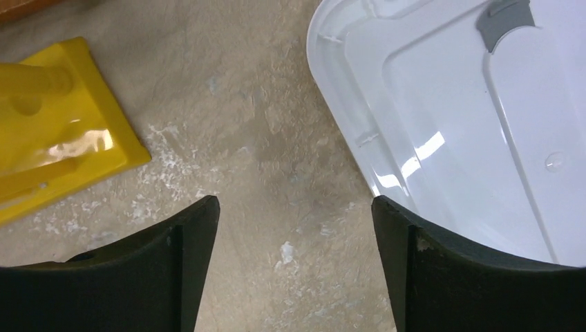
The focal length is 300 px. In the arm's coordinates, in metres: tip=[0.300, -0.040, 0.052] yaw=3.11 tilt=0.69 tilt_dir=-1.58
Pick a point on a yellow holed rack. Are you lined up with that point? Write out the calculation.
Yellow holed rack: at (70, 144)
Going straight down, the gripper lands at: (297, 182)
Offset right in the picture ≈ -0.130 m
Offset up in the picture ≈ 0.027 m
Picture right, in the arm's axes = (cos(yaw), sin(yaw)) = (cos(3.11), sin(3.11)) = (-1.000, 0.032)
Picture up, in the arm's axes = (-sin(yaw), cos(yaw)) = (-0.032, -1.000)
Move = offset right × picture right + offset up × picture up = -0.130 × (-1.000, 0.032) + 0.027 × (-0.032, -1.000) = (0.129, -0.031) m
New position = tip + move = (0.300, -0.040) + (0.129, -0.031) = (0.429, -0.071) m
Distance to move = √(0.129² + (-0.031)²) = 0.133 m
Lined up (within 0.02 m)? 0.133 ≥ 0.02, so no
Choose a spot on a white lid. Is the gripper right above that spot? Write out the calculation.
White lid: at (458, 115)
Going straight down, the gripper lands at: (297, 182)
Offset right in the picture ≈ 0.097 m
Offset up in the picture ≈ 0.042 m
Picture right, in the arm's axes = (cos(yaw), sin(yaw)) = (cos(3.11), sin(3.11)) = (-1.000, 0.032)
Picture up, in the arm's axes = (-sin(yaw), cos(yaw)) = (-0.032, -1.000)
Move = offset right × picture right + offset up × picture up = 0.097 × (-1.000, 0.032) + 0.042 × (-0.032, -1.000) = (-0.098, -0.039) m
New position = tip + move = (0.300, -0.040) + (-0.098, -0.039) = (0.202, -0.079) m
Distance to move = √((-0.098)² + (-0.039)²) = 0.105 m
Lined up (within 0.02 m)? 0.105 ≥ 0.02, so no
